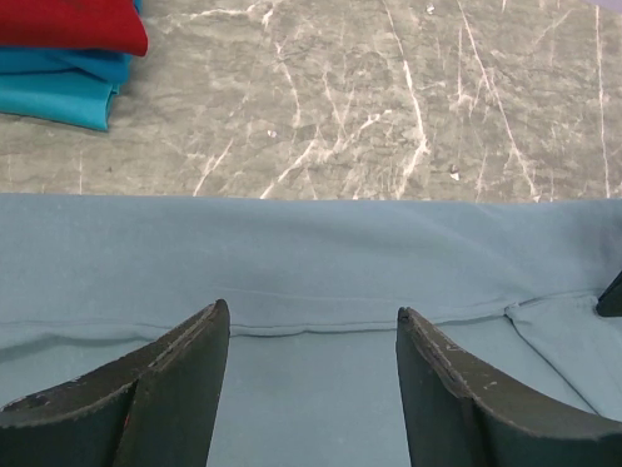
1. How far away does the shirt seen at <308, 256> sit from the point where this was shot?
~37.7 cm
2. Distance of the surface at <357, 262> from the lens?
~39.0 cm
3. What distance is the surface at <101, 463> from the camera at?
~6.8 cm
